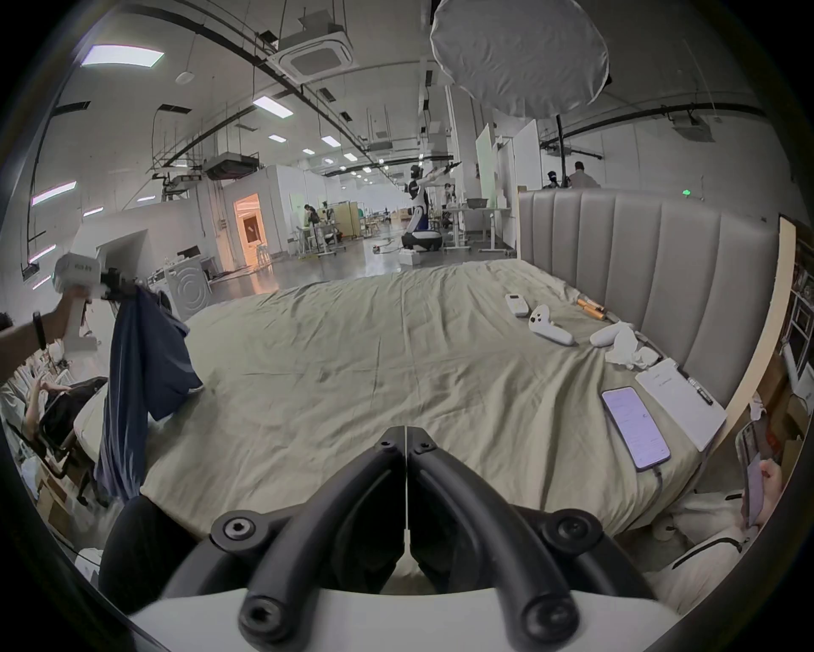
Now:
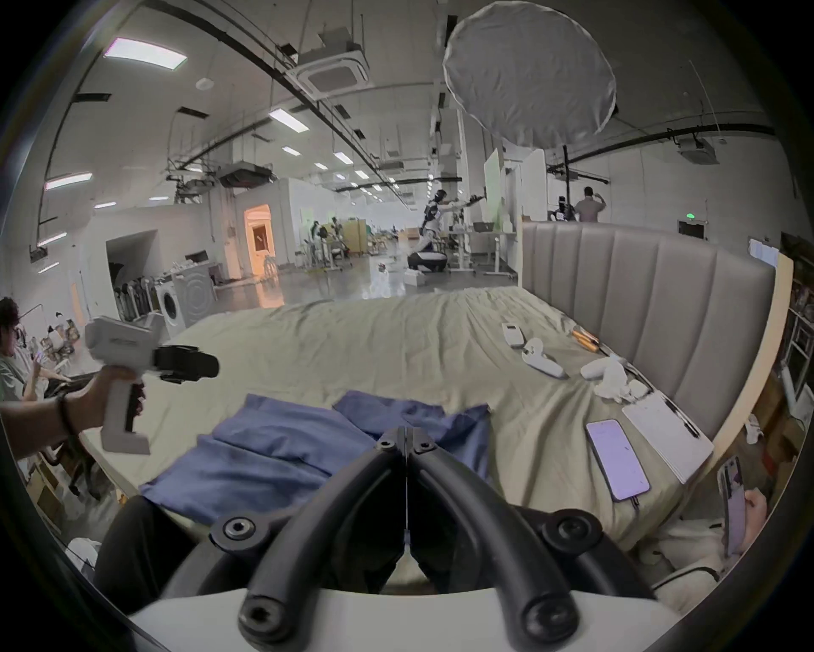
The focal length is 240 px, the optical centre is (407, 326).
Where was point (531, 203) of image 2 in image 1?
[526, 177]
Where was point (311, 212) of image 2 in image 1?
[301, 198]
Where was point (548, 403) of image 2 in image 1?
[560, 371]
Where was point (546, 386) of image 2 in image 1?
[556, 354]
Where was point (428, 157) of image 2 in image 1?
[418, 136]
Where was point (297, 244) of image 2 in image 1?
[289, 232]
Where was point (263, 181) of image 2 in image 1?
[250, 171]
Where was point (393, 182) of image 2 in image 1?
[383, 163]
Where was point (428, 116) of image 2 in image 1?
[415, 95]
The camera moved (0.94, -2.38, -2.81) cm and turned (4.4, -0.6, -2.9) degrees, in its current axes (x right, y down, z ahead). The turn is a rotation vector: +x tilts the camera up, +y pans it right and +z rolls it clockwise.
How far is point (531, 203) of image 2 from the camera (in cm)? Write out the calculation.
Same point in image 1: (526, 177)
Lens distortion: too large to triangulate
Estimated depth ≈ 256.5 cm
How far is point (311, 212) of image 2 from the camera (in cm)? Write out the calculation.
Same point in image 1: (301, 198)
Lens distortion: too large to triangulate
Estimated depth ≈ 687.2 cm
